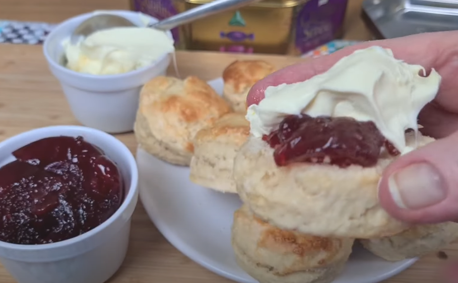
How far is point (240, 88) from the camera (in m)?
0.263
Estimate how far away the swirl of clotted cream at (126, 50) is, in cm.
26.8
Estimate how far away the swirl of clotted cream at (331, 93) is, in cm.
13.6
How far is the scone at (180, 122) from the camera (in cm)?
24.1
